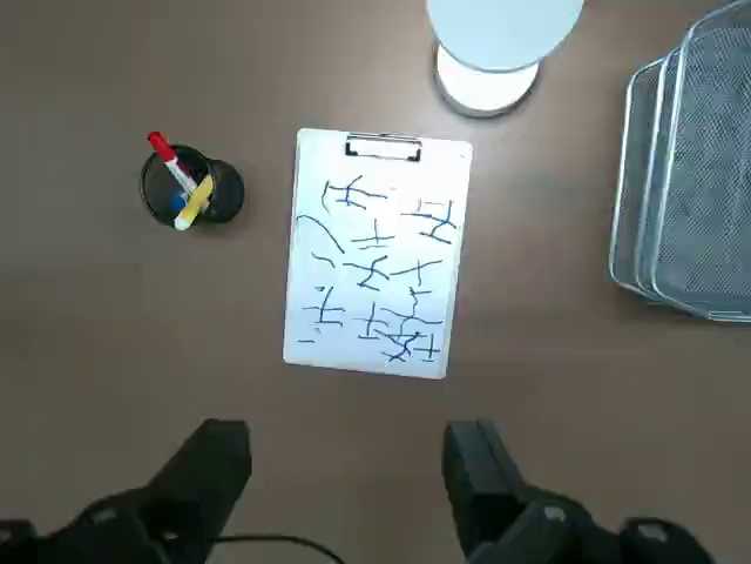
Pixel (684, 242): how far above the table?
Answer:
3.4 cm
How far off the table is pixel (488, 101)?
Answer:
3.4 cm
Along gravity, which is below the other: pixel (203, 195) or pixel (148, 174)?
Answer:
pixel (203, 195)
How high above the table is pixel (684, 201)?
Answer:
3.7 cm
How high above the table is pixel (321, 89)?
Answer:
0.0 cm
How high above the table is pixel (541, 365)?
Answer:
0.0 cm
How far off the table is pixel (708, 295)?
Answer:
4.3 cm
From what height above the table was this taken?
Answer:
59.2 cm
